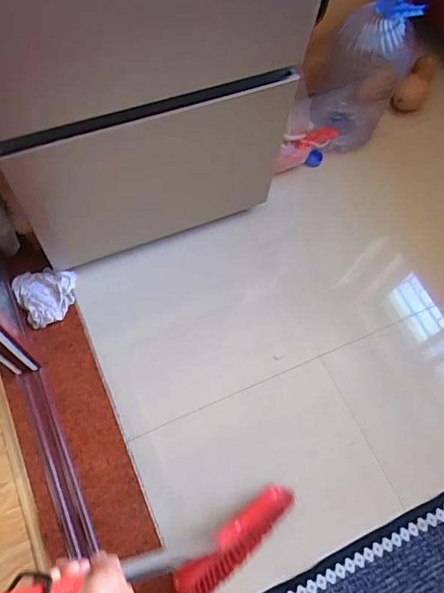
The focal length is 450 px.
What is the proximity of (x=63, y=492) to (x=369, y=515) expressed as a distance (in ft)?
2.263

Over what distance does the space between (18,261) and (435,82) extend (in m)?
1.609

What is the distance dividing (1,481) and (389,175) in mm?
1956

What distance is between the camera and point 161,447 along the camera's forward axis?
108.8 cm

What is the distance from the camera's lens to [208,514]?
103.5 centimetres

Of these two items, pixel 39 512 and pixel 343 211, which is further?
pixel 343 211

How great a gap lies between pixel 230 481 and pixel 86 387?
407mm

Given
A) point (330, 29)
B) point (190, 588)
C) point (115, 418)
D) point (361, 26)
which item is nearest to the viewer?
point (190, 588)

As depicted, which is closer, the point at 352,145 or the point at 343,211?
the point at 352,145

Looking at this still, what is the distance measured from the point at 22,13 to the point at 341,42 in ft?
3.137

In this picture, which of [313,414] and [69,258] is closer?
[313,414]

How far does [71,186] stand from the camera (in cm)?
121.8

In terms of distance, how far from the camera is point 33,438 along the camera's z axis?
102.5 cm

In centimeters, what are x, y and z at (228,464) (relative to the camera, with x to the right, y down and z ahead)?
(1.6, 40.3, 108.0)

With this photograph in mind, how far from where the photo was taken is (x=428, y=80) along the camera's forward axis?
1.638 metres

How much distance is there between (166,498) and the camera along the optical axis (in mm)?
1049

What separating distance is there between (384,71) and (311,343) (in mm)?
819

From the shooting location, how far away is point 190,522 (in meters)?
1.027

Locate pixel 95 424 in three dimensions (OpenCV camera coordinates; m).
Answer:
(-0.295, 0.297, 1.040)

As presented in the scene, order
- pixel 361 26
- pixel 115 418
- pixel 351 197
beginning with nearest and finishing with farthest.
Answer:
pixel 115 418, pixel 361 26, pixel 351 197

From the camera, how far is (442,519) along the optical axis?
1041 mm

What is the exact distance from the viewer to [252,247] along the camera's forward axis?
2.200 metres

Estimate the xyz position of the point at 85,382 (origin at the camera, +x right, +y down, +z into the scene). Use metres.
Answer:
(-0.326, 0.206, 1.070)
